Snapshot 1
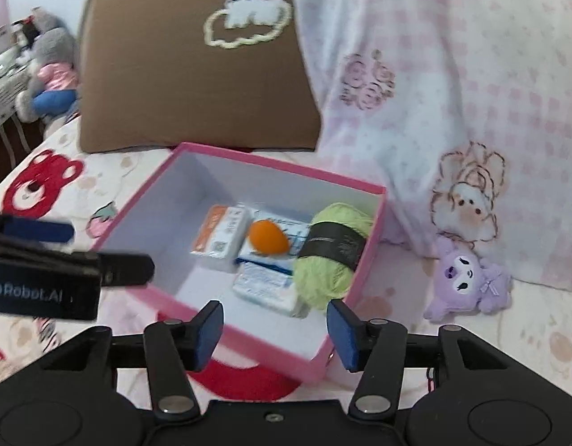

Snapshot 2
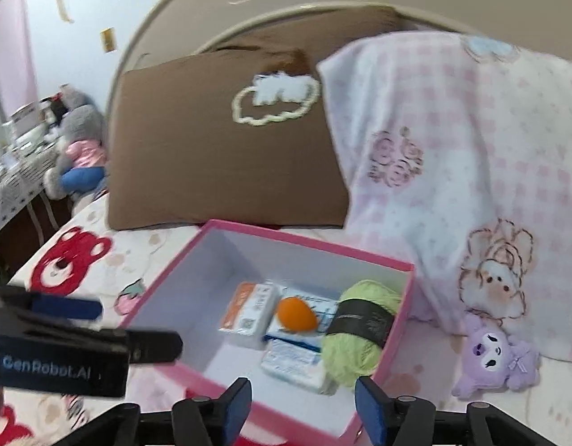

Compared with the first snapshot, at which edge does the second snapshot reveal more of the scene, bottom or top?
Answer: Top.
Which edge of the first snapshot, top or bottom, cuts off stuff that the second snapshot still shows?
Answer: Top.
